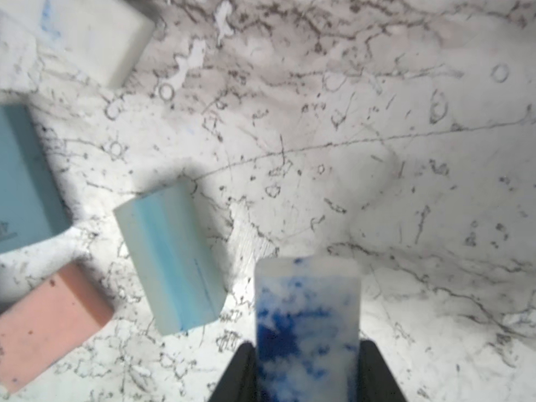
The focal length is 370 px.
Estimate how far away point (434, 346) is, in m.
0.138
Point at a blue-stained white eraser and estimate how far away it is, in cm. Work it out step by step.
Pixel: (309, 291)
Edge pixels: (257, 352), (357, 352)
Size in pixels = 357 - 257 = 100 px
True size ≈ 2.2 cm
Depth = focal length · true size / size in pixels = 370 · 2.2 / 100 = 8.1 cm
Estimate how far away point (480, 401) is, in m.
0.141
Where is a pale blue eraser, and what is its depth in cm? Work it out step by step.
Pixel: (171, 254)
Edge pixels: (149, 195), (198, 326)
Size in pixels = √((198 - 149)² + (326 - 195)²) = 140 px
True size ≈ 4.4 cm
Depth = focal length · true size / size in pixels = 370 · 4.4 / 140 = 11.6 cm
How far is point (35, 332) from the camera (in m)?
0.132
